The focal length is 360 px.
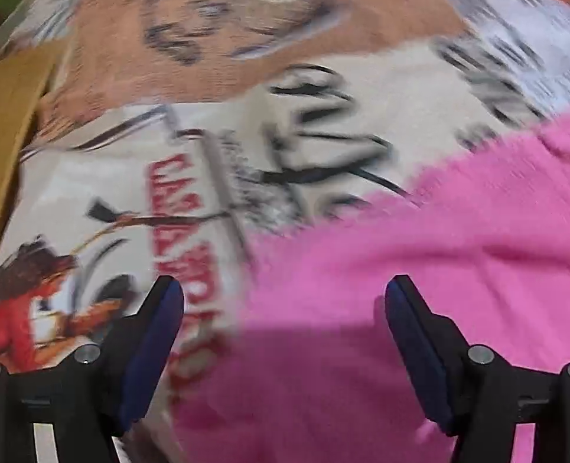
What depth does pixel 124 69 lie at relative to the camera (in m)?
0.29

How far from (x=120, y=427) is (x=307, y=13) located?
34.7 centimetres

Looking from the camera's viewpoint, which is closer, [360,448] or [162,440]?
[360,448]

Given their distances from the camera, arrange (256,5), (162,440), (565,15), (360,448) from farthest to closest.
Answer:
(256,5)
(565,15)
(162,440)
(360,448)

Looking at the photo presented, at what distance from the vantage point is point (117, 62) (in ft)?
0.98

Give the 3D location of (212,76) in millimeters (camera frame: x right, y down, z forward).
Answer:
(-67, -140, 305)

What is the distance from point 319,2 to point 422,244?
26.8 centimetres

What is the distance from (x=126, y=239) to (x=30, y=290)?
0.08 m

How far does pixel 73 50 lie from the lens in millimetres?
329

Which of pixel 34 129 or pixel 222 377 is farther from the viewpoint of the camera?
pixel 34 129

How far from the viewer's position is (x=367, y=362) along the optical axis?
0.426 feet

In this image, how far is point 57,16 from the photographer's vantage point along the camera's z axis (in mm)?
488

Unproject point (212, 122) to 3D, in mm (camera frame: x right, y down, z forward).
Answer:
(-61, -90, 290)

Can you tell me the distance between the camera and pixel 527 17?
0.22m

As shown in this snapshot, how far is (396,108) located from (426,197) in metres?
0.07

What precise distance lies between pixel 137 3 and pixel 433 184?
37.4cm

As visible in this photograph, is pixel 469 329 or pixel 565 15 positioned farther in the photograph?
pixel 565 15

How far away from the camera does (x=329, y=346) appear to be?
137 millimetres

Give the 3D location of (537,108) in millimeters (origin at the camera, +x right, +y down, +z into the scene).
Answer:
(167, -75, 187)

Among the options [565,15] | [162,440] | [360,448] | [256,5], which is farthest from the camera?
[256,5]

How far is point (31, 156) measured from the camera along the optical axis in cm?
25.6

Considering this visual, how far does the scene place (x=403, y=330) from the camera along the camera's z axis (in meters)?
0.09

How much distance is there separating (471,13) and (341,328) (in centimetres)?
28.9
